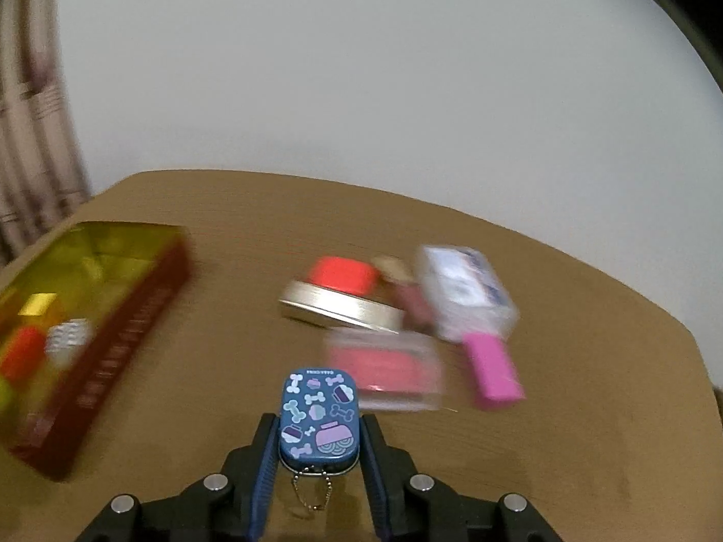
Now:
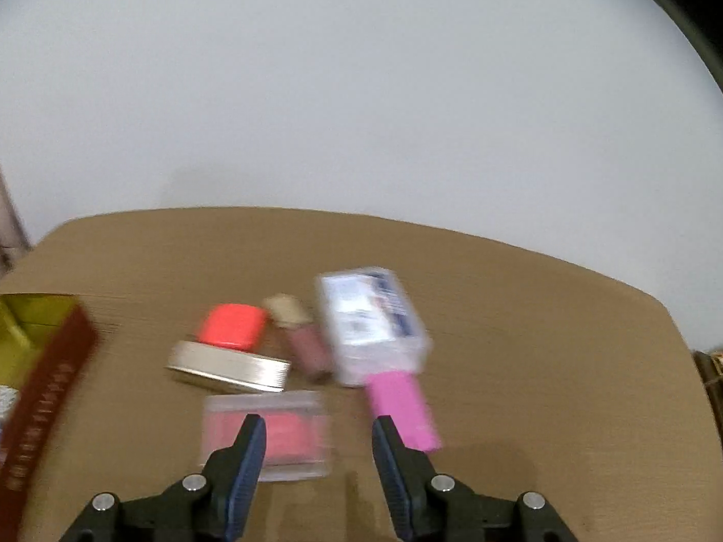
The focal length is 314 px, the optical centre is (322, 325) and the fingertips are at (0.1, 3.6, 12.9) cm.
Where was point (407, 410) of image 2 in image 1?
[498, 368]
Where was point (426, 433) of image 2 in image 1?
[514, 385]
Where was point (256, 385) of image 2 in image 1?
[372, 326]
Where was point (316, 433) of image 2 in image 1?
[426, 373]
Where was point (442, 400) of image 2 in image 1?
[522, 366]
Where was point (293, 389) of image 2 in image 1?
[407, 332]
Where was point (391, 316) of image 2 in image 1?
[486, 287]
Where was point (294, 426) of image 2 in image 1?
[405, 364]
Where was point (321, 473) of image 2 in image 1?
[433, 407]
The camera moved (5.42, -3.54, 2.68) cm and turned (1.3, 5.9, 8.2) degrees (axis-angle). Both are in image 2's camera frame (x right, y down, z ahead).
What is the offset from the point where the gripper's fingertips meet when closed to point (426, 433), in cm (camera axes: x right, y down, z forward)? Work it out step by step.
Same point in image 1: (514, 385)
Lens distortion: large, but it has little effect on this depth
With the camera's turn undone = (514, 385) rotated by (-1.3, -5.9, -8.2) degrees = (479, 364)
Disparity in y = 364 - 433 = -69 px
Pixels from centre = 364 - 325 = 39 px
Depth = (focal length × move down - pixels from centre × move ahead) / disparity = (314 × (-3.54) - 39 × 2.68) / (-69) = (-1111.56 - 104.52) / (-69) = -1216.08 / (-69) = 17.6 cm
Right of the camera ≈ 6.4 cm
Down from the camera ≈ 6.6 cm
Offset = (right, down, depth) - fingertips = (6.4, 6.6, 17.6) - (0.1, 3.6, 12.9) = (6.3, 3.0, 4.7) cm
If I closed now, would that point be between the fingertips? no
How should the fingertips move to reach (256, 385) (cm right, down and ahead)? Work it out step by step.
Same point in image 1: (372, 326)
Lens distortion: small
With the camera's turn undone = (372, 326) rotated by (-1.3, -5.9, -8.2) degrees = (340, 328)
Disparity in x = 340 - 256 = 84 px
Pixels from centre = 340 - 322 = 18 px
Depth = (focal length × move right - pixels from centre × move ahead) / disparity = (314 × 5.42 - 18 × 2.68) / 84 = (1701.88 - 48.24) / 84 = 1653.64 / 84 = 19.7 cm
Right of the camera ≈ -4.2 cm
Down from the camera ≈ 3.9 cm
Offset = (right, down, depth) - fingertips = (-4.2, 3.9, 19.7) - (0.1, 3.6, 12.9) = (-4.3, 0.3, 6.8) cm
If I closed now, would that point be between the fingertips? no
